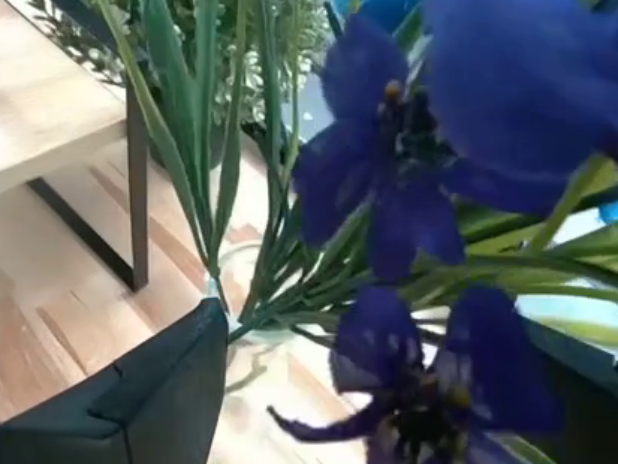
[request] Is the spot at pixel x=115, y=75 less than 34 cm from the camera?
[A] No
[B] Yes
[reply] B
[request] Estimate, in the real 3D scene, the distance from the spot at pixel x=153, y=376 to the spot at pixel x=17, y=27.
[A] 37.0 cm
[B] 15.8 cm
[C] 56.5 cm
[D] 24.2 cm
[reply] D
[request] Camera-to-spot at pixel x=17, y=27 range?
[A] 24.0 cm
[B] 15.2 cm
[C] 9.6 cm
[reply] A
[request] How far does the spot at pixel x=89, y=208 lie from the point of view of this shot?
[A] 36.0 cm
[B] 63.0 cm
[reply] A
